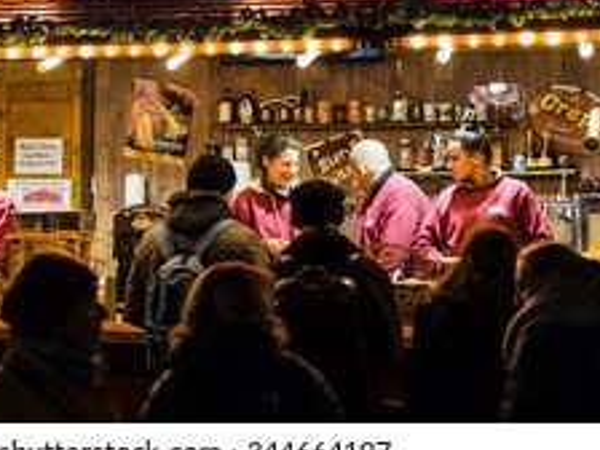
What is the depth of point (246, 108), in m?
14.852
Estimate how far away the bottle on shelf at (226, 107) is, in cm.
1488.3
